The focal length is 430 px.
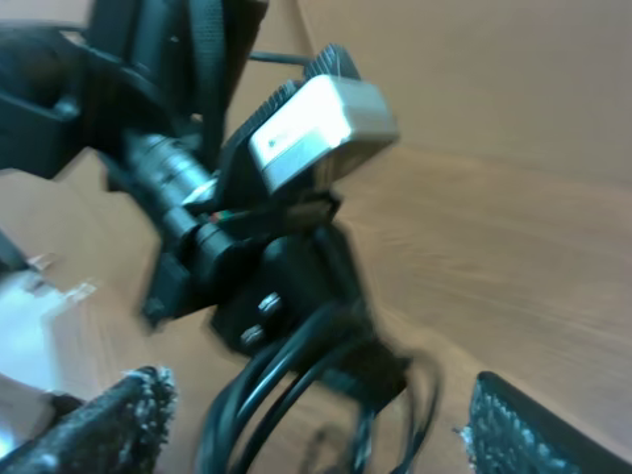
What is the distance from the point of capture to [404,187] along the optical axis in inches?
32.12

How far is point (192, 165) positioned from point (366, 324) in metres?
0.11

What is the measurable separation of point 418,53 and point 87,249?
787mm

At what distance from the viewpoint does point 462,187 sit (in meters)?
0.75

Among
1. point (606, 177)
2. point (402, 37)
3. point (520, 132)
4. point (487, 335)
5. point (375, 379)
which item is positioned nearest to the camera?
point (375, 379)

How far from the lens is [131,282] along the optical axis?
0.89 metres

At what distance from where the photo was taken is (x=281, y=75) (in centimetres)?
105.5

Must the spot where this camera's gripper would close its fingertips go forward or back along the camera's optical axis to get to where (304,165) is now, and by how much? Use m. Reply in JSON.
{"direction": "forward", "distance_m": 0.060}

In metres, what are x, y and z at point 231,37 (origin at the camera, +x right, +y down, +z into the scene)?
(-0.039, -0.092, 0.197)

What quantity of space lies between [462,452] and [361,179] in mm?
597

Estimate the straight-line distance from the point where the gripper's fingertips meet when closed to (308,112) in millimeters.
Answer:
95

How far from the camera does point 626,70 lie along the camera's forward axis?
1.763 ft

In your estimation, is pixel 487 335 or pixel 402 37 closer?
pixel 487 335

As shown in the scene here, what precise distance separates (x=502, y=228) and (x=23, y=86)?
60.5cm

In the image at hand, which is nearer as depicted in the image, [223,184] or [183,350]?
[223,184]

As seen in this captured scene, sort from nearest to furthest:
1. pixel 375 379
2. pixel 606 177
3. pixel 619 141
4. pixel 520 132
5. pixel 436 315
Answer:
pixel 375 379
pixel 436 315
pixel 619 141
pixel 606 177
pixel 520 132

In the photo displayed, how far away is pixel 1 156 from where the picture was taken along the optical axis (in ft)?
0.69

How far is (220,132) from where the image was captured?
0.22m

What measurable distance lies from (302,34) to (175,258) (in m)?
1.02

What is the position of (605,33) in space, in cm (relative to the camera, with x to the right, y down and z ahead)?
(37.1, -26.1, 53.3)

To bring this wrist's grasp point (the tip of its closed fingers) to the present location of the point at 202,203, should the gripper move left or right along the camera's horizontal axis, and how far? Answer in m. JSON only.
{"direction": "left", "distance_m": 0.048}

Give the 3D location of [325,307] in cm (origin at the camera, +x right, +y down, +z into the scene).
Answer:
(0.4, 2.8, 16.9)

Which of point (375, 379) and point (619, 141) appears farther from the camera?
point (619, 141)

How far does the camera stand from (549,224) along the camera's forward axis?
1.982 ft

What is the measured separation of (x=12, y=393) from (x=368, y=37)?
0.83m

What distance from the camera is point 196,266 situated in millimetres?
169

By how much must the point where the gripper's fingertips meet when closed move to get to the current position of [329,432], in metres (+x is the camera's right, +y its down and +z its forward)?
(0.014, 0.182, 0.377)
